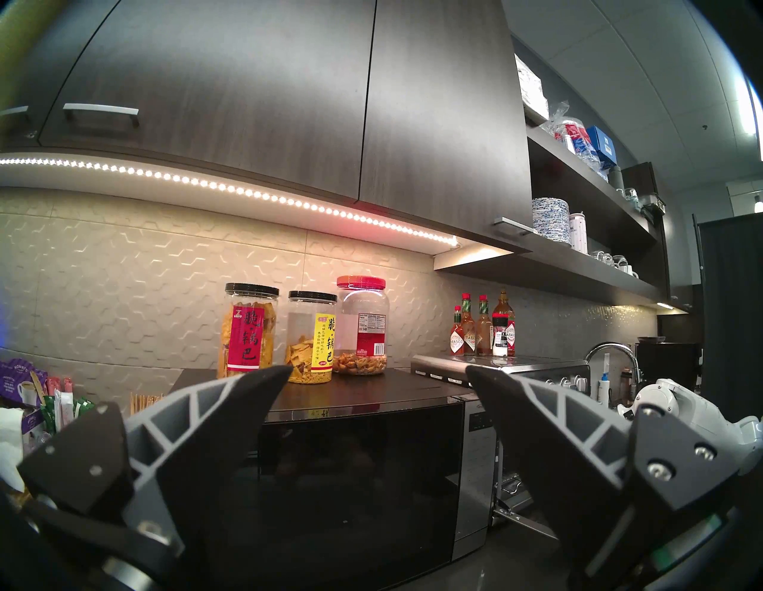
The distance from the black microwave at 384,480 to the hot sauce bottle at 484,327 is 0.553 meters.
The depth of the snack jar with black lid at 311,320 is 0.538 meters.
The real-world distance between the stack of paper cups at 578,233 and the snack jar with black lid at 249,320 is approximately 1.085 meters.
